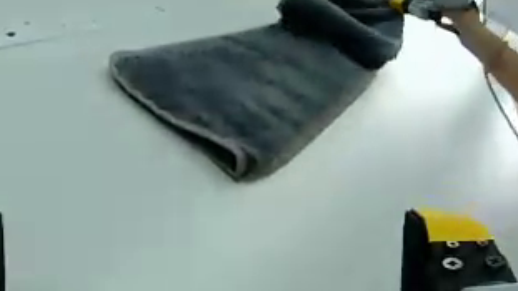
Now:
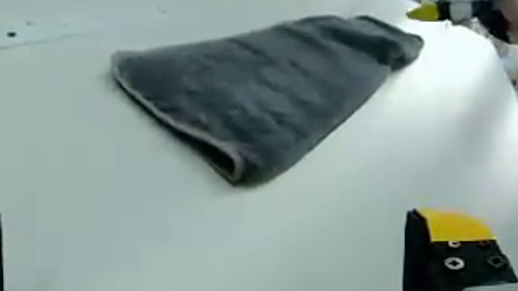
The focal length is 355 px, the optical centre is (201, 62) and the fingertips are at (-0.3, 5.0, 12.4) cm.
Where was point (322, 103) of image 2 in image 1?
[319, 97]
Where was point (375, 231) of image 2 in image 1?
[372, 224]
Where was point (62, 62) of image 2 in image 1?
[63, 62]
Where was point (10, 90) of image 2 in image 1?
[14, 90]
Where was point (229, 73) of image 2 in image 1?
[226, 71]
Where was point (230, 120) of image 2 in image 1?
[230, 117]
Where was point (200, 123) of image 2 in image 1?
[201, 120]
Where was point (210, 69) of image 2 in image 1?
[208, 66]
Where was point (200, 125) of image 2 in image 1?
[201, 122]
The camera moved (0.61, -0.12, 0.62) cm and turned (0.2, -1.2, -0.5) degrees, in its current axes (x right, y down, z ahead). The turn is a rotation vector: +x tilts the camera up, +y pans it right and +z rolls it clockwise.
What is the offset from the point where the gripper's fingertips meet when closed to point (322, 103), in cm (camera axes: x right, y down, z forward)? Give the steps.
Match in image 1: (319, 97)
Lens distortion: small
Without the rotation = (319, 97) rotated by (-0.2, 1.2, 0.5) degrees = (327, 100)
Parallax in x = 327 - 322 = 5 px, too small to triangulate
Depth ≈ 34.5 cm
Right of the camera ≈ 12.3 cm
Down from the camera ≈ 4.3 cm
From the fingertips = (right, down, depth) - fingertips = (12.3, 4.3, 34.5) - (-0.3, 5.0, 12.4) = (12.6, -0.7, 22.1) cm
Is that point where the fingertips would close? no
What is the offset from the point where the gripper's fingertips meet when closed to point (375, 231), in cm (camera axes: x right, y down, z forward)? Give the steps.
Match in image 1: (372, 224)
Lens distortion: too large to triangulate
Depth ≈ 20.9 cm
Right of the camera ≈ 12.4 cm
Down from the camera ≈ 12.1 cm
From the fingertips = (right, down, depth) - fingertips = (12.4, 12.1, 20.9) - (-0.3, 5.0, 12.4) = (12.7, 7.1, 8.5) cm
Is that point where the fingertips would close? no
